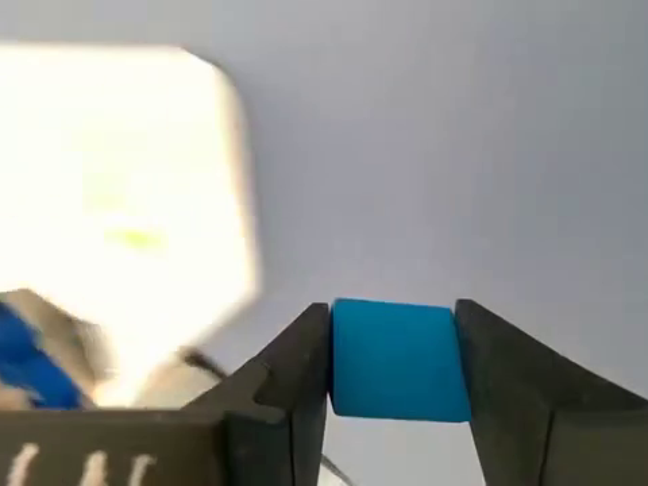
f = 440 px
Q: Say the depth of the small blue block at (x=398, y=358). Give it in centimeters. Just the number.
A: 8.9
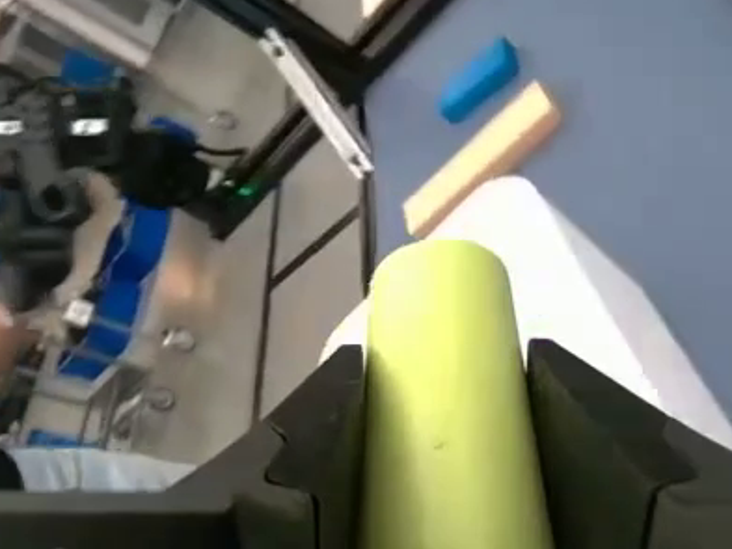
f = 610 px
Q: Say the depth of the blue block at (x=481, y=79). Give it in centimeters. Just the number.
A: 39.8
